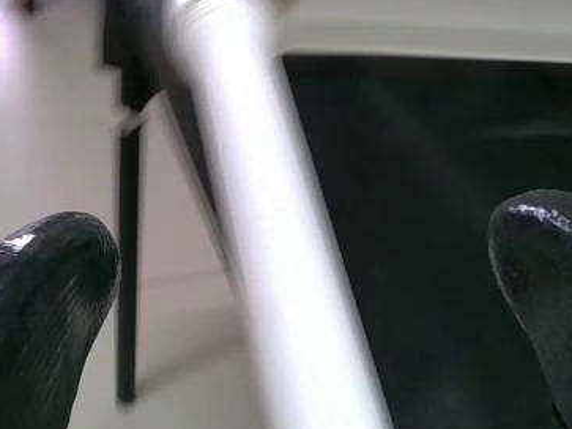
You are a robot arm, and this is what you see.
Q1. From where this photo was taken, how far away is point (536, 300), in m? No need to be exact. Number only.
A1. 0.09

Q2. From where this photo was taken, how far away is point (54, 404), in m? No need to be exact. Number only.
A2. 0.08

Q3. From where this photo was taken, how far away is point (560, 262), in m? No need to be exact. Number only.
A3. 0.09

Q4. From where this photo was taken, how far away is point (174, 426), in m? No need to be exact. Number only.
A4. 0.86

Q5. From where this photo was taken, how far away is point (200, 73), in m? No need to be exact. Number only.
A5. 0.27

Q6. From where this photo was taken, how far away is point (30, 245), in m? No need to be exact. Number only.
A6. 0.08

